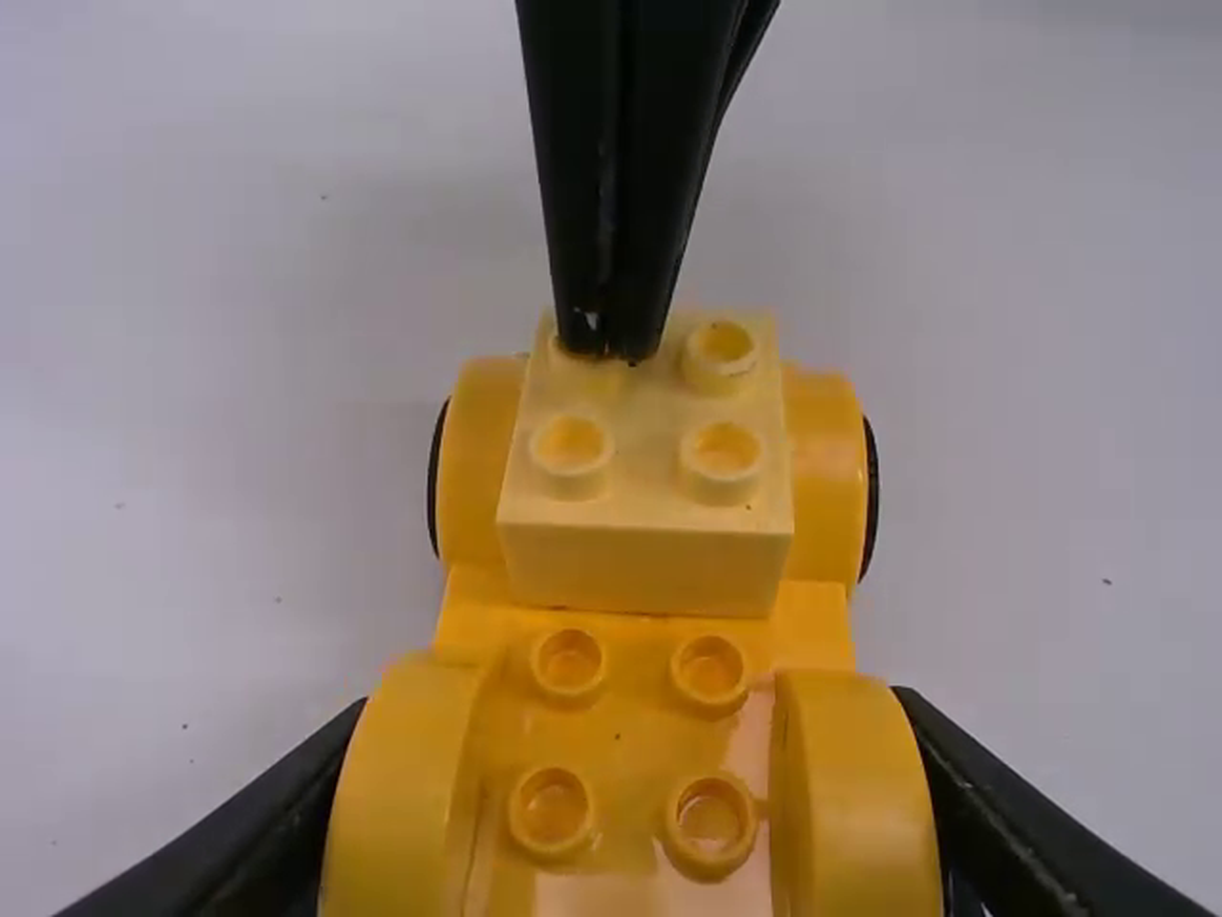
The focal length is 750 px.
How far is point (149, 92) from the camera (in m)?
0.21
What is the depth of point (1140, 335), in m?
0.15
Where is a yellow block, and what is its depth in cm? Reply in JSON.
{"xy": [646, 488], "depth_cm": 8.4}
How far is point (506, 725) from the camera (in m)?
0.09
